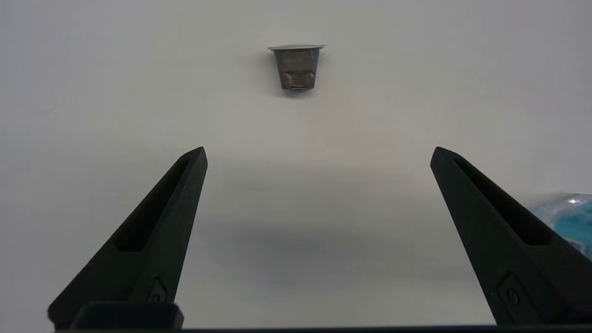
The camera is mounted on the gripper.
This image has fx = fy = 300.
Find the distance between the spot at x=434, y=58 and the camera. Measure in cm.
About 21 centimetres.
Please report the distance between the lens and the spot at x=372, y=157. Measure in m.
About 0.21 metres.
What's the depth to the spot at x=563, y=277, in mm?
About 64 millimetres.
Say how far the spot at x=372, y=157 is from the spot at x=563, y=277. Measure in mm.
About 149 millimetres.
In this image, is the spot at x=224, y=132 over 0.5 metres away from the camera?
No.
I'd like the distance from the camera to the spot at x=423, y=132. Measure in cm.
About 21 centimetres.
